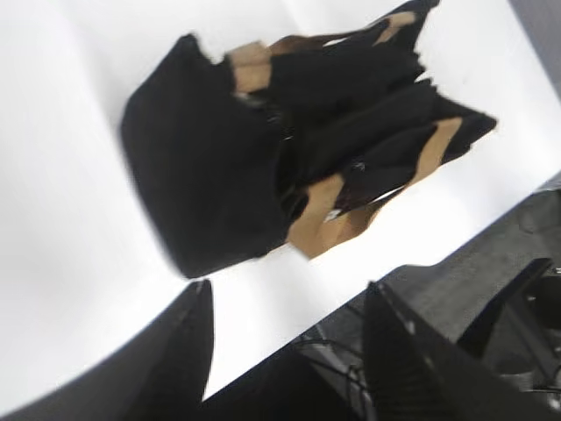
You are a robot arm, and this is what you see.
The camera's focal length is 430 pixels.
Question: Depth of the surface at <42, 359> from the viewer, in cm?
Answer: 30.3

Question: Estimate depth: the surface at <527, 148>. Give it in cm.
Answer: 60.0

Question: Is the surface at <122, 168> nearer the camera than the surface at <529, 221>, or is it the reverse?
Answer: surface at <122, 168>

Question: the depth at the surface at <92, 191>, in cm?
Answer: 33.5

